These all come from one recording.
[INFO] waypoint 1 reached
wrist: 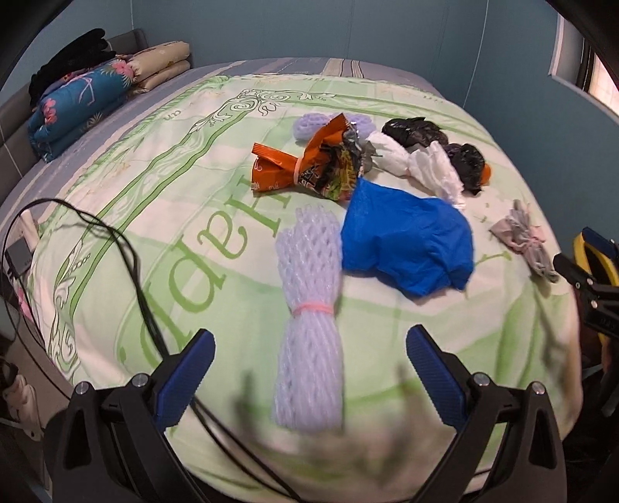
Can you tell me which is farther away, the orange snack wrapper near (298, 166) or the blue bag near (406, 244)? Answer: orange snack wrapper
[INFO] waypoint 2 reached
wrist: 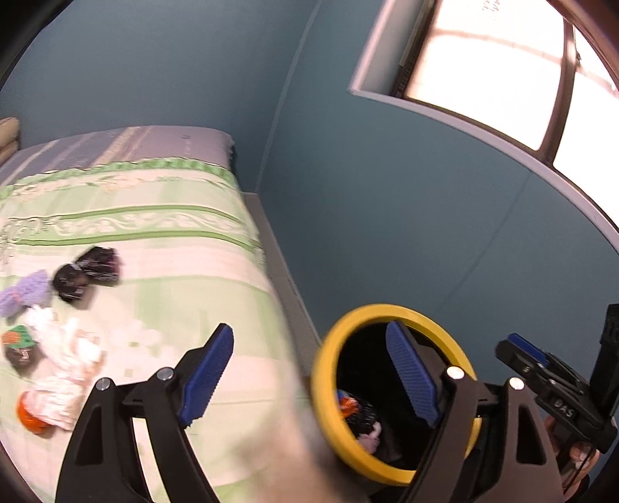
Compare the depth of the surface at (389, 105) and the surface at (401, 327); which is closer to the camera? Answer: surface at (401, 327)
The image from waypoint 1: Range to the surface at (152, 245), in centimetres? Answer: 20.1
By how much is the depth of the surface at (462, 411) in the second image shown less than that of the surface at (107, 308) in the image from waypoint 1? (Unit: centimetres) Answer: 10.8
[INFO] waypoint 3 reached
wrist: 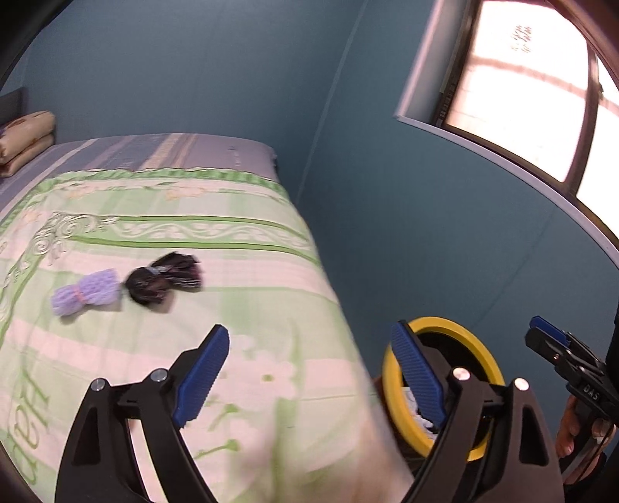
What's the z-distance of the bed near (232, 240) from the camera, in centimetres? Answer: 42.5
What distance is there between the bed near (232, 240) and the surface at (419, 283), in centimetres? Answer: 53.1
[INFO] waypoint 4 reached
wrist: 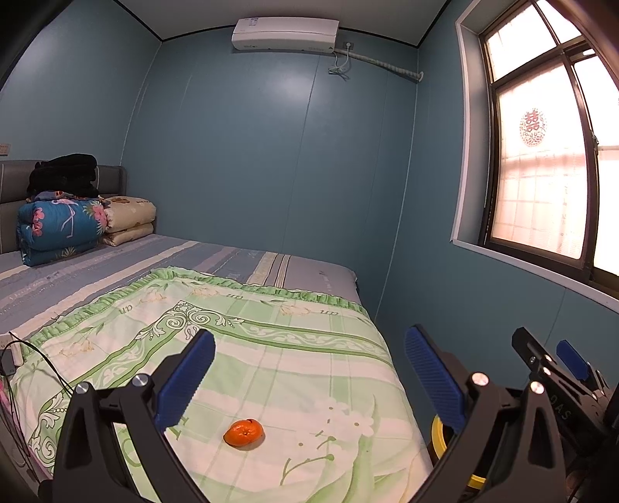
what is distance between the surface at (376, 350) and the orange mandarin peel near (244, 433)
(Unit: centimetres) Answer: 45.2
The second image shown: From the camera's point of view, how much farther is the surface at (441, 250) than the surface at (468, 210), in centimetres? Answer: 6.5
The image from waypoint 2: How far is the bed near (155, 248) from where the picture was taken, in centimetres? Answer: 31.8
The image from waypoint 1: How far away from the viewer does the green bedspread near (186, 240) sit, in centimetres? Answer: 20.7
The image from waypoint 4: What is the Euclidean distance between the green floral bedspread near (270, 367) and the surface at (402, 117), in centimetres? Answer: 194.4
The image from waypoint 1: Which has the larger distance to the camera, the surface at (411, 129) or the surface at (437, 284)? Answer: surface at (411, 129)
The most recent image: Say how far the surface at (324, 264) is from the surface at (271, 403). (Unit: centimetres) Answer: 136.3
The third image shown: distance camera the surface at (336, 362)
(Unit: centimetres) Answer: 29.4
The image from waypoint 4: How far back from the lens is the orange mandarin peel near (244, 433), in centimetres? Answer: 29.3
